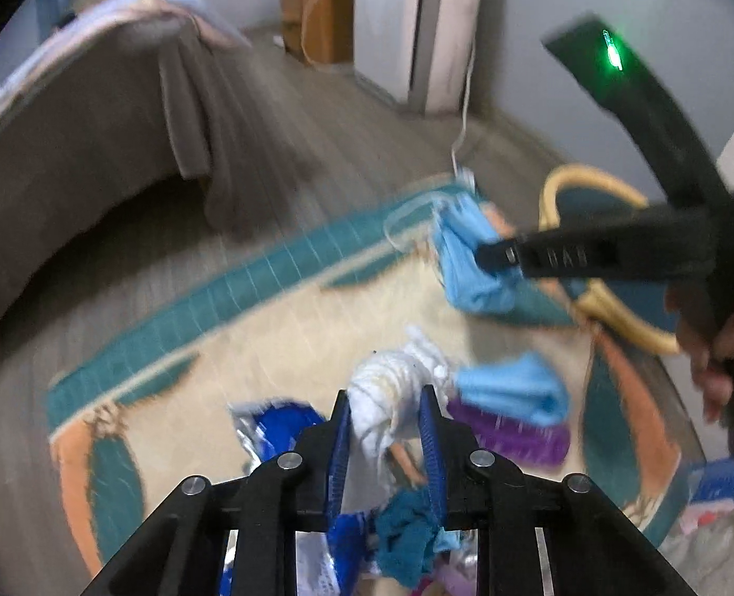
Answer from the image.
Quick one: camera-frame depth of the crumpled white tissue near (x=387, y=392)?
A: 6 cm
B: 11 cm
B
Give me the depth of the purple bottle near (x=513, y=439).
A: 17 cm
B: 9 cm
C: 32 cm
A
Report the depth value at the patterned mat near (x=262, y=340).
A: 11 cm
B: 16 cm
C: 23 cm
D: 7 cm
C
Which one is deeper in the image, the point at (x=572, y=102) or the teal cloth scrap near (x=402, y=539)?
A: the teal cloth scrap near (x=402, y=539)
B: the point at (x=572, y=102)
B
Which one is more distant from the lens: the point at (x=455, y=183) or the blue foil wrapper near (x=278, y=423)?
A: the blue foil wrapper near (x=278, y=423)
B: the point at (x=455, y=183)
B
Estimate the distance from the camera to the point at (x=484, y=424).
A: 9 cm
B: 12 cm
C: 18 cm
C
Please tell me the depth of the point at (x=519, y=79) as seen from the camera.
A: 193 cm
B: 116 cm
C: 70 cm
C
